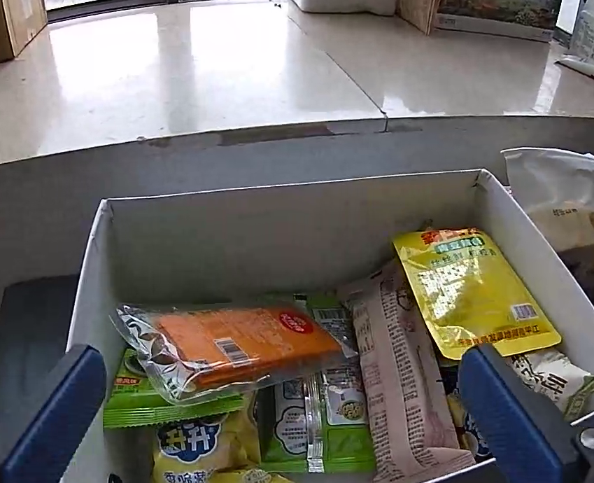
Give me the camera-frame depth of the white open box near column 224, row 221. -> Roughly 29.6 cm from the viewpoint.
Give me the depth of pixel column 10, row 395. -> Roughly 27.3 cm from the viewpoint.
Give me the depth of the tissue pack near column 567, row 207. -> Roughly 34.1 cm from the viewpoint.
